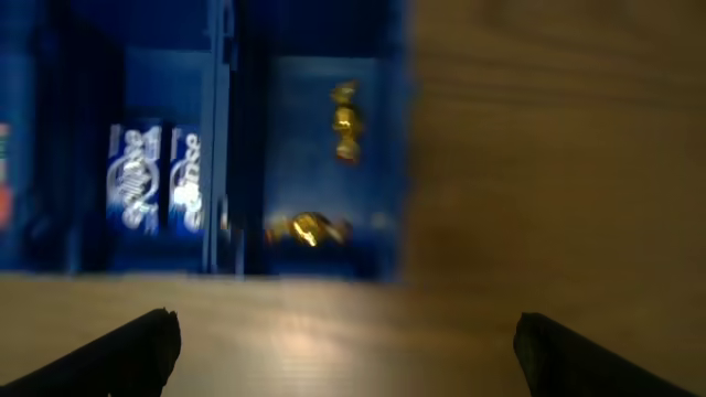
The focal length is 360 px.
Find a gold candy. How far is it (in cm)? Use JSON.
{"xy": [346, 116], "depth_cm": 25.9}
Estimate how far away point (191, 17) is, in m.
0.214
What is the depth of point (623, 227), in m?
0.284
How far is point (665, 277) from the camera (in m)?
0.286
